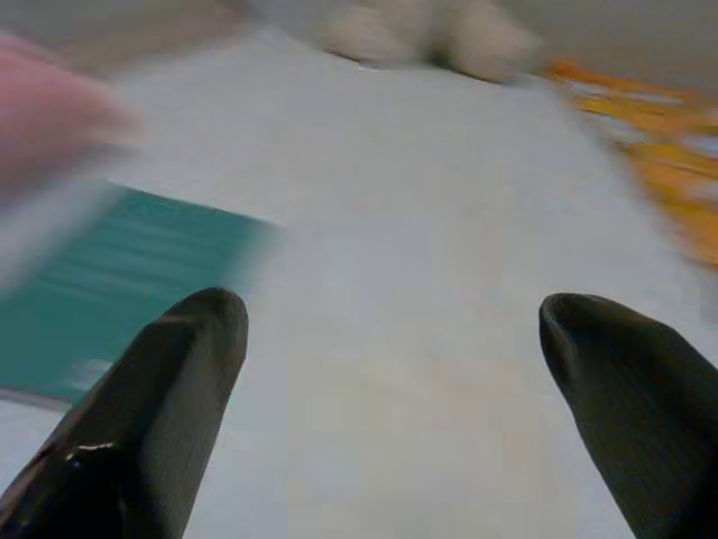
Distance of point (324, 288) from the lens?
A. 23 centimetres
B. 35 centimetres

B.

So how far away from us is point (637, 474) in this picture?
A. 3 centimetres
B. 5 centimetres
C. 7 centimetres
D. 2 centimetres

C.

Let me know whether point (212, 413) is farther from the camera than 6 centimetres.
A. Yes
B. No

A.

Along the viewing direction, how far away is point (388, 429)?
A. 26 centimetres
B. 55 centimetres
C. 12 centimetres
D. 116 centimetres

A.

